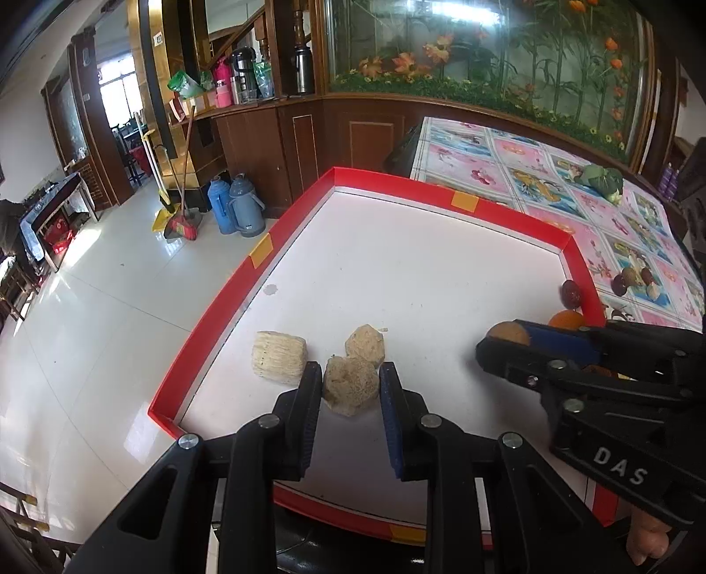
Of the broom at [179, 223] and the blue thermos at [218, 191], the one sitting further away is the broom.
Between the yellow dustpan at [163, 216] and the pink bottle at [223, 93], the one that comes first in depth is the pink bottle.
